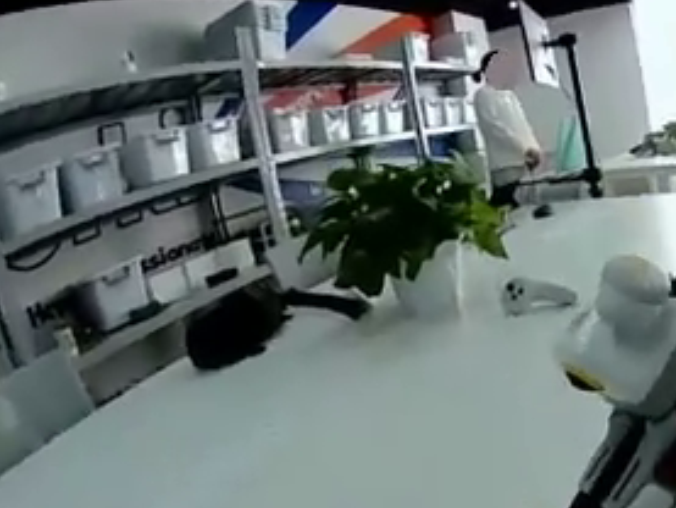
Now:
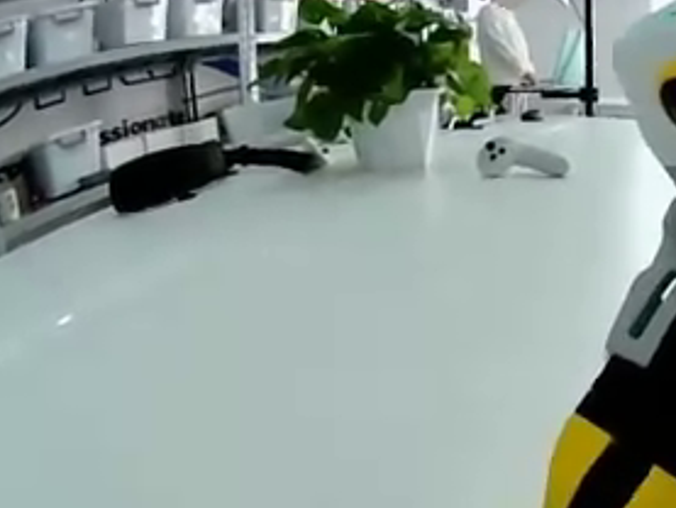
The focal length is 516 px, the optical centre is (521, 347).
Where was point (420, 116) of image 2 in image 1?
[448, 262]
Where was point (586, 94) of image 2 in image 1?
[590, 175]
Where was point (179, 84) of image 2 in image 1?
[207, 207]
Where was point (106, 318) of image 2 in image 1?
[246, 487]
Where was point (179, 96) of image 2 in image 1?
[208, 219]
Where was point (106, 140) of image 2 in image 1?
[147, 270]
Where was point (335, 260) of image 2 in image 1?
[411, 426]
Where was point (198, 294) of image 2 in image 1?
[316, 464]
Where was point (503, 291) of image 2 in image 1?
[534, 447]
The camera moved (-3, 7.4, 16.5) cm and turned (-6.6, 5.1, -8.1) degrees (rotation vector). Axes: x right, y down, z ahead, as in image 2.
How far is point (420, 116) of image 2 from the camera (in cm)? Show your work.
In image 1: (448, 262)
Lens distortion: too large to triangulate
Depth ~ 71.6 cm
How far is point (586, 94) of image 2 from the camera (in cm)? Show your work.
In image 1: (590, 175)
Lens distortion: too large to triangulate
Depth ~ 189.8 cm
